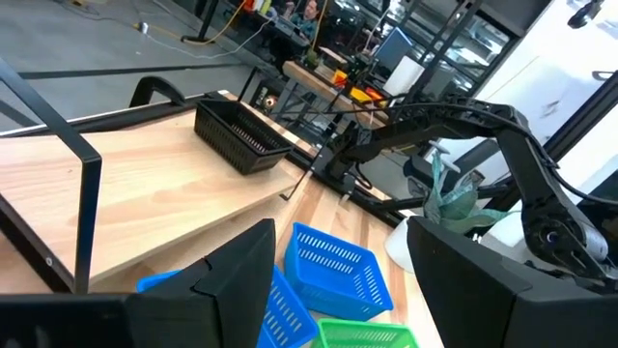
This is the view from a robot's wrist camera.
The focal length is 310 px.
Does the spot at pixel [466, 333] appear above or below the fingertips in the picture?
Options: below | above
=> below
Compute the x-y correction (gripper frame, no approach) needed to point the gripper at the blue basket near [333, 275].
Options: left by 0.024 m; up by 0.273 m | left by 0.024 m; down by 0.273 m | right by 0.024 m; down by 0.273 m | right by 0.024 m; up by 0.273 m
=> right by 0.024 m; down by 0.273 m
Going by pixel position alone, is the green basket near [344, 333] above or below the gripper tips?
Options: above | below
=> below
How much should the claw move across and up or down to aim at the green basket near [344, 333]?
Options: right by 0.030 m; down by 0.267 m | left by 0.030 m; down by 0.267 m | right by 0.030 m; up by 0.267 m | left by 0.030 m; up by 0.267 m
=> right by 0.030 m; down by 0.267 m
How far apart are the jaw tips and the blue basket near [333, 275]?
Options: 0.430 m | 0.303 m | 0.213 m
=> 0.430 m
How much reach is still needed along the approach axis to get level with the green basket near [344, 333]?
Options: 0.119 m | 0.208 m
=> 0.208 m
